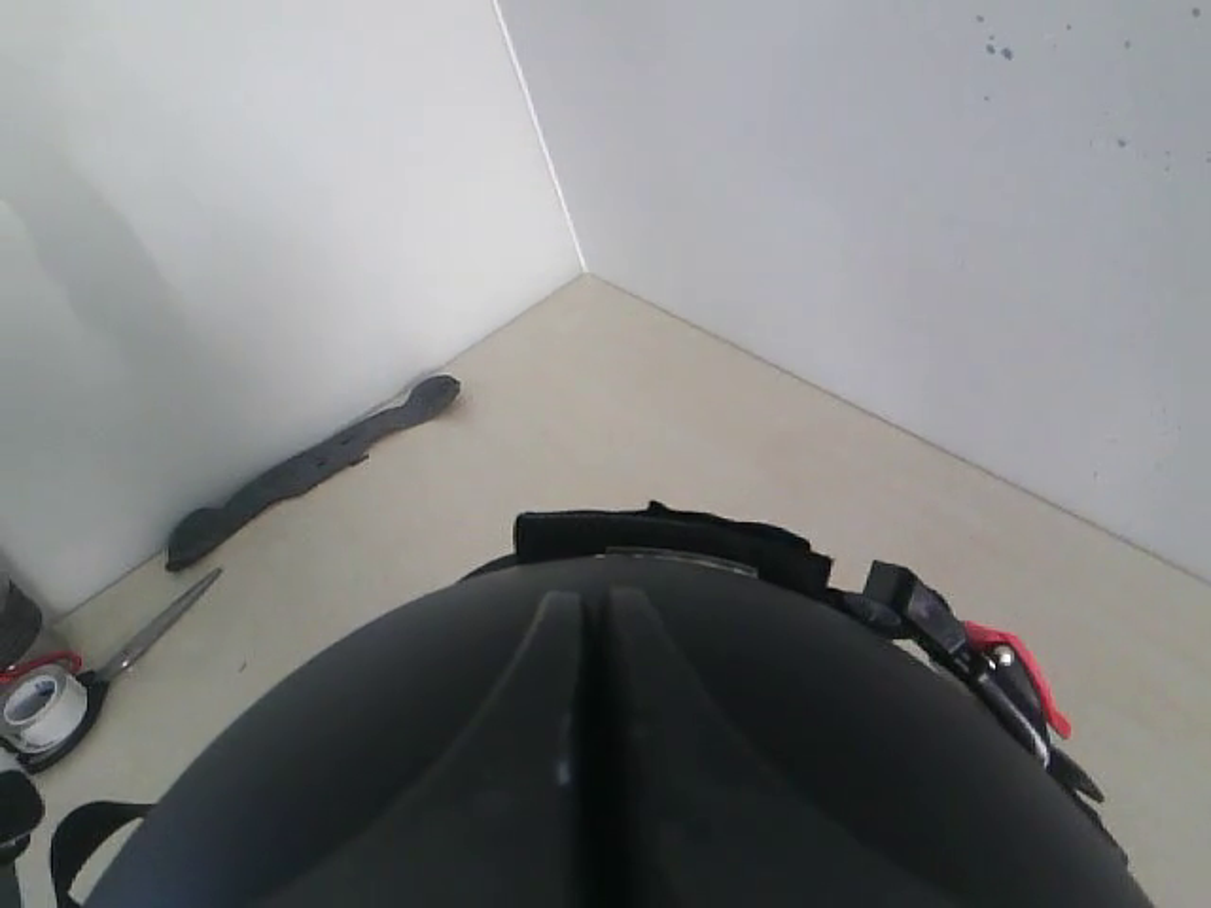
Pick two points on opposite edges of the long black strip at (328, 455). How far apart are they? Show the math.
True span ≈ 28.7 cm
Edges: (166, 554), (456, 378)
Span in the image = √((456 − 166)² + (554 − 378)²) = 339 px
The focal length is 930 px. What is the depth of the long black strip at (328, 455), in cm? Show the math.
Distance = focal length × true span / span in the image = 930 × 28.7 / 339 = 78.7 cm
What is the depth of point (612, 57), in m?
0.725
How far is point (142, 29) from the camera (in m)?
0.659
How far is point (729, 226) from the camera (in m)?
0.728
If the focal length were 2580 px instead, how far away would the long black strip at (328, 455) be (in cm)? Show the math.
Distance = focal length × true span / span in the image = 2580 × 28.7 / 339 = 218.4 cm
